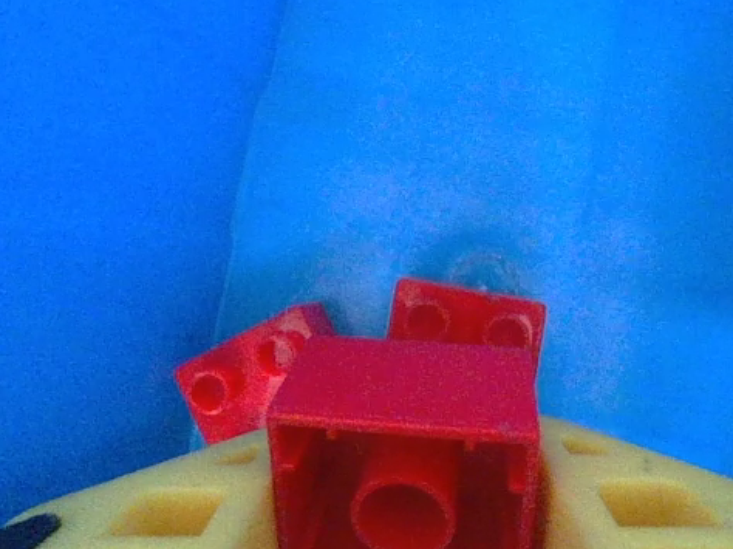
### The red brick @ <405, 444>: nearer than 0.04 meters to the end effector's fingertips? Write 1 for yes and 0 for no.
1

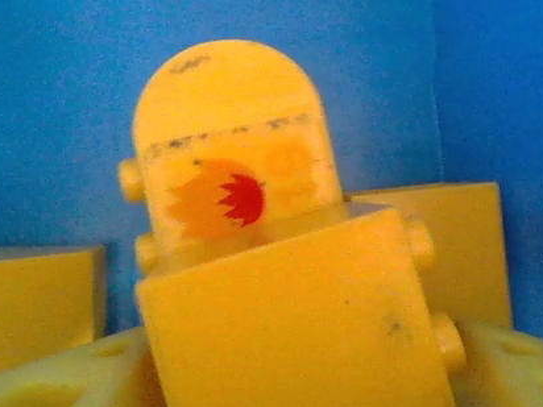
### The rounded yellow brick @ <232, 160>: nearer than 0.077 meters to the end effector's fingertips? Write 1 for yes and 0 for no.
1

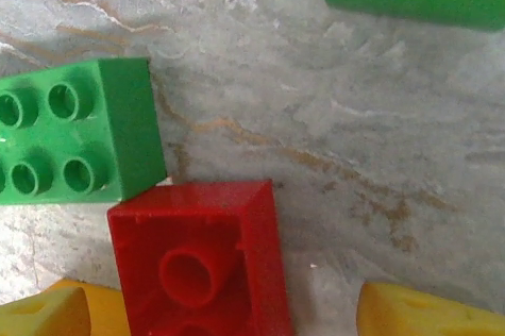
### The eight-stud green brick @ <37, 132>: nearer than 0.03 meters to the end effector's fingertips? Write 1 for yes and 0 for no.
0

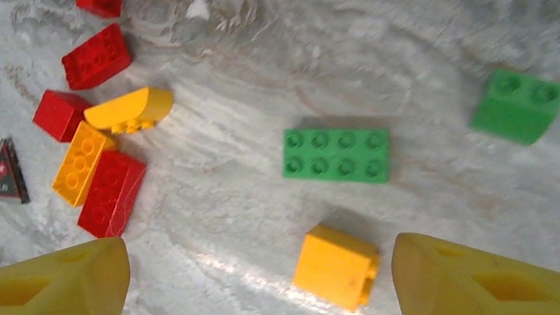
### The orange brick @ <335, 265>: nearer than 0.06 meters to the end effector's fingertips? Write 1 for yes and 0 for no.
0

